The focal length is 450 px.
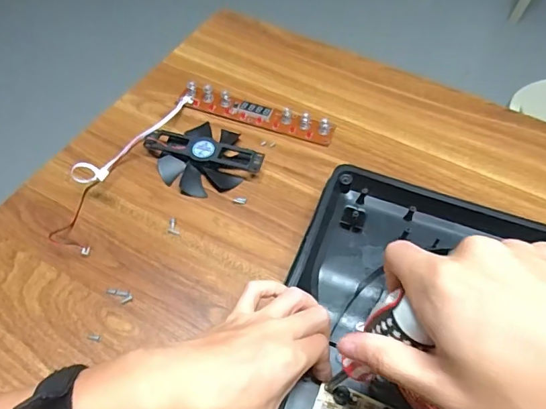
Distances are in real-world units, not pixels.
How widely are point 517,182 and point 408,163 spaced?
0.421 feet

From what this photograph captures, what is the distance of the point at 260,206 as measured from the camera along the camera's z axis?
50.3 cm

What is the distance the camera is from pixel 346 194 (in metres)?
0.479

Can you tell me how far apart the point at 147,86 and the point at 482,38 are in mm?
2368

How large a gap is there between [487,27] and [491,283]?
2663 millimetres

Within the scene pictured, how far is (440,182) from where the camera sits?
537 mm

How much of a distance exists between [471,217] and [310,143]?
203 mm

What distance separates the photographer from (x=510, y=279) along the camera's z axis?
0.623ft

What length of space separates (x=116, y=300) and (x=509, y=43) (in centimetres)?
264.0

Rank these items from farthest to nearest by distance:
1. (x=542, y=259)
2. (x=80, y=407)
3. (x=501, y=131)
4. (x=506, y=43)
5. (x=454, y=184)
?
(x=506, y=43)
(x=501, y=131)
(x=454, y=184)
(x=80, y=407)
(x=542, y=259)

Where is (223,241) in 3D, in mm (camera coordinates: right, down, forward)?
(-53, 39, 476)

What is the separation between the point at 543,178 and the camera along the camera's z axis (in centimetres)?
54.6

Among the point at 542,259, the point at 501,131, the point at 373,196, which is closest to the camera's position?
the point at 542,259

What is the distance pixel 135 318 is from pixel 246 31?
48.5cm

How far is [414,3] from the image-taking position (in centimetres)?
255.7

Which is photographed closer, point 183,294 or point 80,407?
point 80,407

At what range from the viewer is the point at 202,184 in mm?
513

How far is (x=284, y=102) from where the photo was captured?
599 millimetres

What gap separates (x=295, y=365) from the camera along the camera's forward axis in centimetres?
31.8

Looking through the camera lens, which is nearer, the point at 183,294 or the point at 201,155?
the point at 183,294

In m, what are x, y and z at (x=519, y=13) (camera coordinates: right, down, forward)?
(1.168, -0.910, 2.155)

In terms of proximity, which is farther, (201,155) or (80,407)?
(201,155)

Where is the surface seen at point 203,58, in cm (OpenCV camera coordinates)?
(-10.3, -21.4, 65.9)
